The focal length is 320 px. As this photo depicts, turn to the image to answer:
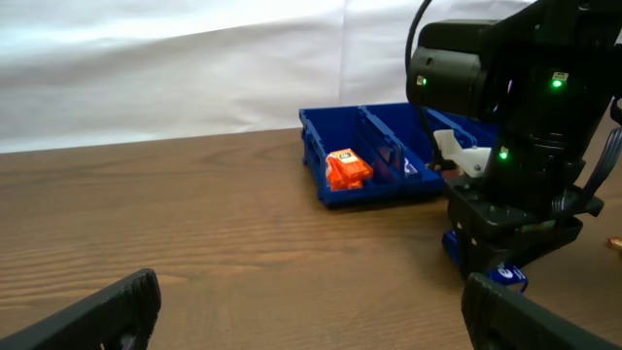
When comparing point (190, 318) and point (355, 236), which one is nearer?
point (190, 318)

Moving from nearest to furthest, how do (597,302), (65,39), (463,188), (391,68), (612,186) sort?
(463,188) < (597,302) < (612,186) < (65,39) < (391,68)

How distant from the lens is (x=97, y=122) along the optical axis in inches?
21.59

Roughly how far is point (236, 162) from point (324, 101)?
0.685 ft

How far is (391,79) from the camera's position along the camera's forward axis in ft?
1.977

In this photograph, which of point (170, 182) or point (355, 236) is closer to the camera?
point (355, 236)

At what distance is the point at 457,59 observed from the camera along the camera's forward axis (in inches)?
8.73

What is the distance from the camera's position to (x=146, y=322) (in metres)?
0.094

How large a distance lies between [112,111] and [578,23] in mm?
610

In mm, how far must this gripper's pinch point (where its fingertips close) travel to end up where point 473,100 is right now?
193

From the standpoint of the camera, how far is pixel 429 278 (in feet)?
1.020

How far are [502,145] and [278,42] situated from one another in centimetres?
40.5

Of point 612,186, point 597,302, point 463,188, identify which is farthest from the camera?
point 612,186

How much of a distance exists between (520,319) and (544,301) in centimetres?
29.3

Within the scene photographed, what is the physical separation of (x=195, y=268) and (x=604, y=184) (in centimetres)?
56.7

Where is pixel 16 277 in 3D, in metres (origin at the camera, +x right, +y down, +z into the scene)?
(-0.288, 0.102, 0.312)

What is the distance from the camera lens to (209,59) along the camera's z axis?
526 mm

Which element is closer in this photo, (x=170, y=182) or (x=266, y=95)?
(x=170, y=182)

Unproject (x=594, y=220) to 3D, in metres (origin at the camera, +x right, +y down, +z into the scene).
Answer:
(0.358, 0.055, 0.385)

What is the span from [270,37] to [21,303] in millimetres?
466

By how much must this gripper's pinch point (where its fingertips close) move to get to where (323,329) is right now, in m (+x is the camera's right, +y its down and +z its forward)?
(0.016, 0.094, 0.170)

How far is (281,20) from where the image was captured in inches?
20.16

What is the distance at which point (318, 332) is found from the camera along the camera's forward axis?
0.863 feet

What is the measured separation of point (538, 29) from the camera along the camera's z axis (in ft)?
0.609

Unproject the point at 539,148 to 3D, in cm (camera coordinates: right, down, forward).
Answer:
(15.7, -1.8, 20.8)

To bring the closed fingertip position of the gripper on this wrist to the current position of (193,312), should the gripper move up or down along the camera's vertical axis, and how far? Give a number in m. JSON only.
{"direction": "down", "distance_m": 0.086}

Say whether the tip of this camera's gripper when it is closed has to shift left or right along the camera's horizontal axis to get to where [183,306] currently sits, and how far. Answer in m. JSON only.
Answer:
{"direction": "left", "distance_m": 0.110}
